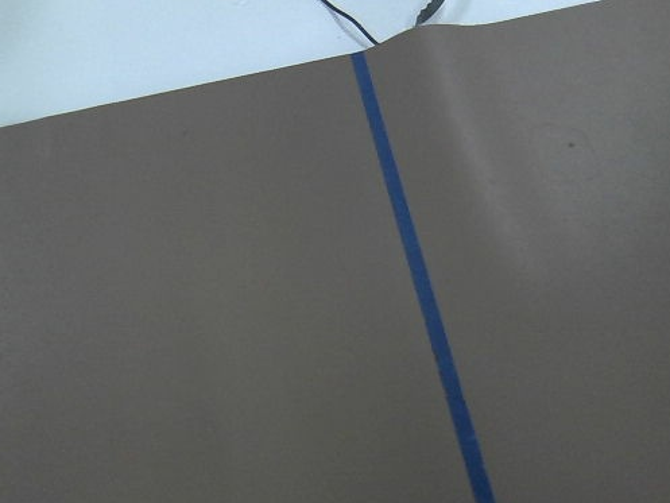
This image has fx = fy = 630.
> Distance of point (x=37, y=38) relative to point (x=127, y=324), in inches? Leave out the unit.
16.3
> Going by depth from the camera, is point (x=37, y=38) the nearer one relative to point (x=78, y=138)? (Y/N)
N.
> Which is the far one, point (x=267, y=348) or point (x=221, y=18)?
point (x=221, y=18)
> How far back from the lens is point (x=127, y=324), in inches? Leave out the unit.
15.4
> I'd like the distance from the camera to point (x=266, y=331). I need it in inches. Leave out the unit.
14.9
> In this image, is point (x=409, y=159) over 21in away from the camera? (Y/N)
N.
